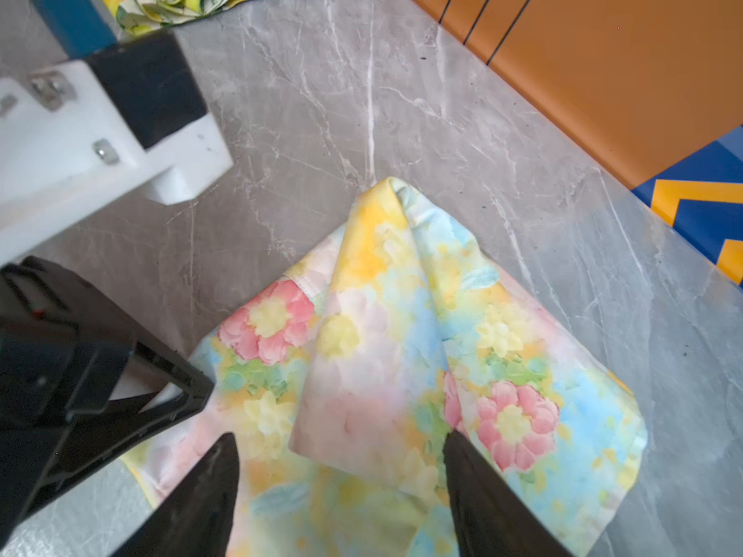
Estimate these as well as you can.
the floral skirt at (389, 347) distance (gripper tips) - 64 mm
